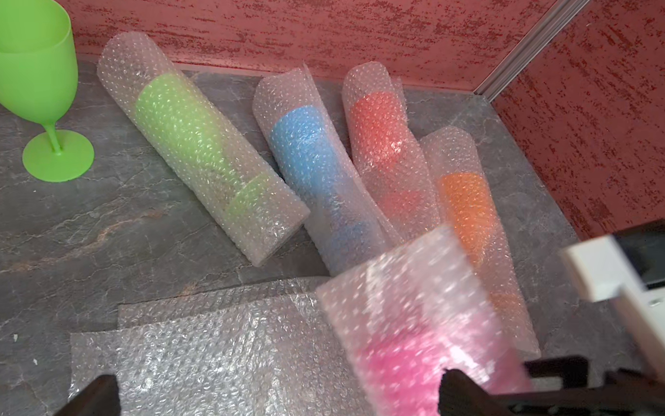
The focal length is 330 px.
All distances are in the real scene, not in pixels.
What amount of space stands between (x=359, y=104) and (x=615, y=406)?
0.434 metres

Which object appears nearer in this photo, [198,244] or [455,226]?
[198,244]

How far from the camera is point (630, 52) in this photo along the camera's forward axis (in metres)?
0.661

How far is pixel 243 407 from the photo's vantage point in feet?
1.031

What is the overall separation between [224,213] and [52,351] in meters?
0.200

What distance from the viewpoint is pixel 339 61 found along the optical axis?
2.106 ft

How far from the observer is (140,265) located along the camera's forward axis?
0.334 m

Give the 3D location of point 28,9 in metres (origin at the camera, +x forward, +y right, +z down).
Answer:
(0.250, -0.273, -0.168)

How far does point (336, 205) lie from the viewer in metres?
0.394

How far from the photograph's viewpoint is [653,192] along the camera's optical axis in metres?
0.649

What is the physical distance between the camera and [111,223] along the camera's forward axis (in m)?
0.340

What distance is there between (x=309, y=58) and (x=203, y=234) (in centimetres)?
38.8

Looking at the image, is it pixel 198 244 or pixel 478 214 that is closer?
pixel 198 244

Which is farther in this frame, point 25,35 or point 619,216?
point 619,216

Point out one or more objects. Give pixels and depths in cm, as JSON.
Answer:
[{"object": "pink roll", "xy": [412, 342], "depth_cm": 22.9}]

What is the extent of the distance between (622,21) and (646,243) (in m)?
0.662

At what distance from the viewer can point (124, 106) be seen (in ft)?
1.201

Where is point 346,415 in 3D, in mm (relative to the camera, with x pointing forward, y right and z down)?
(356, 12, 204)
